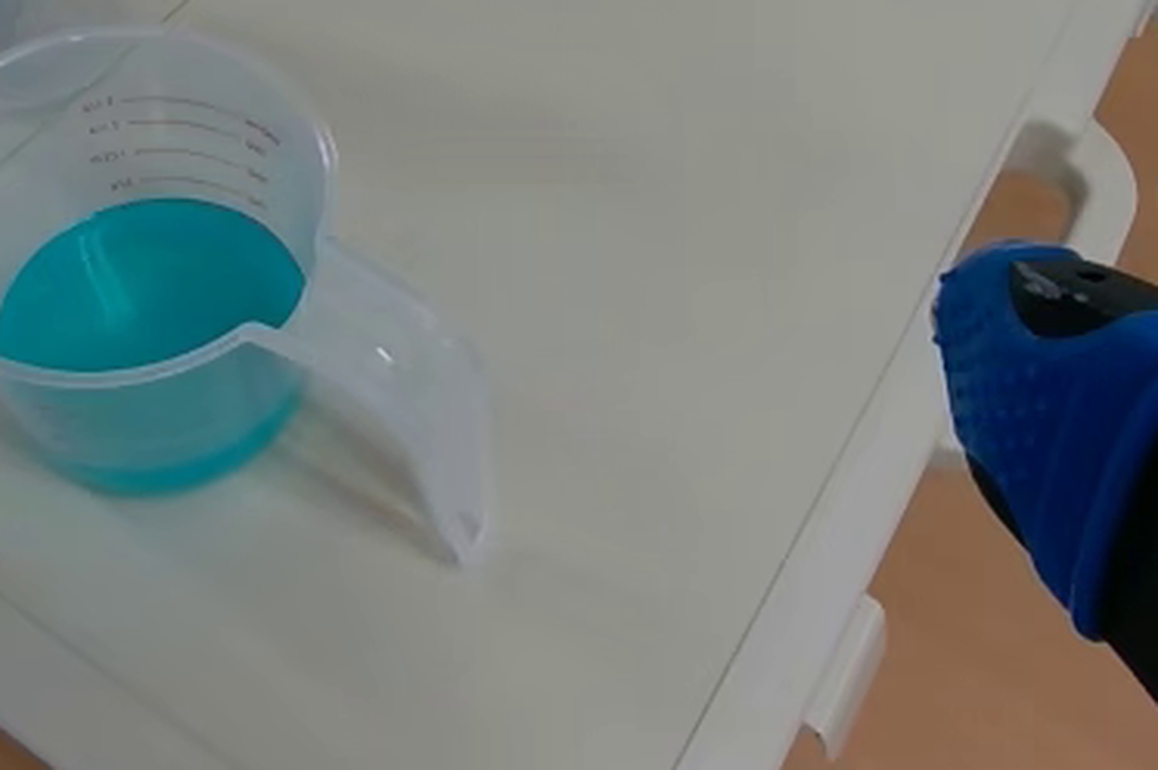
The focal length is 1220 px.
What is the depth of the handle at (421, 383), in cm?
28.2
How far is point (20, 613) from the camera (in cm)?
29.7
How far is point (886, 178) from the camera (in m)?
0.396
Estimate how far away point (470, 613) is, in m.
0.308
